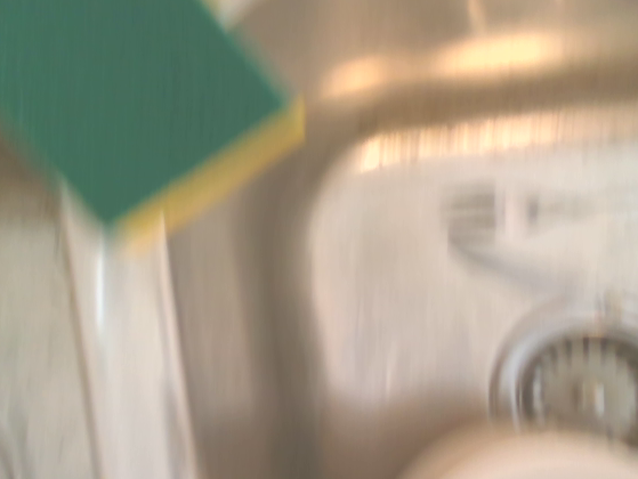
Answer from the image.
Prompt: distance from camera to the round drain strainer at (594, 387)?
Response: Approximately 38.3 centimeters.

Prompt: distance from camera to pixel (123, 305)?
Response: Approximately 38.7 centimeters.

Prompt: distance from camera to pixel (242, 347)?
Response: Approximately 38.6 centimeters.

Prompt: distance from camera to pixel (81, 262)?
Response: Approximately 38.9 centimeters.

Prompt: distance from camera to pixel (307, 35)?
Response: Approximately 38.2 centimeters.

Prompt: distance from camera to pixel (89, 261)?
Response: Approximately 38.9 centimeters.

